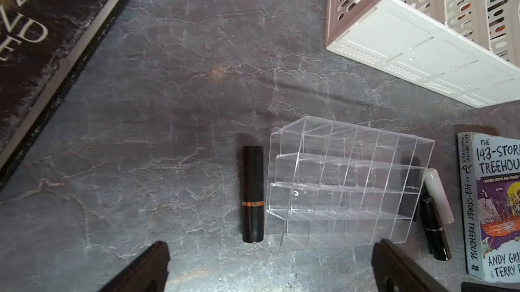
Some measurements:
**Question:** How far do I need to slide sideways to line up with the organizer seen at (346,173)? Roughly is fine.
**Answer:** Right 3in.

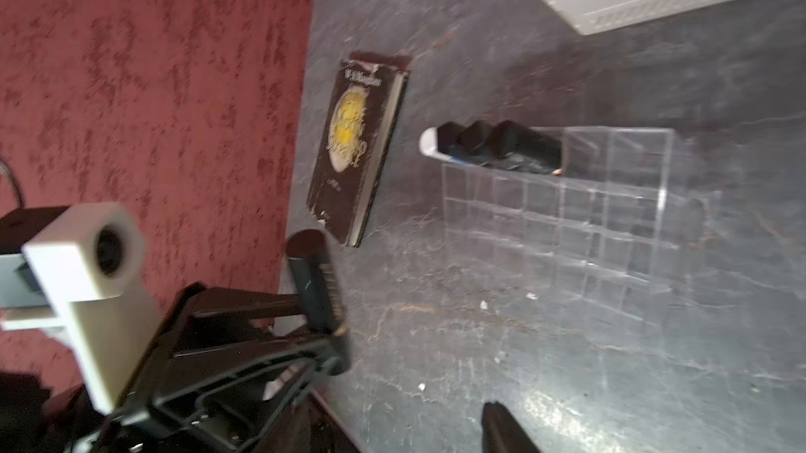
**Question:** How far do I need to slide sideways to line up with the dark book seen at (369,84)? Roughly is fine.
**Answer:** Left 1in.

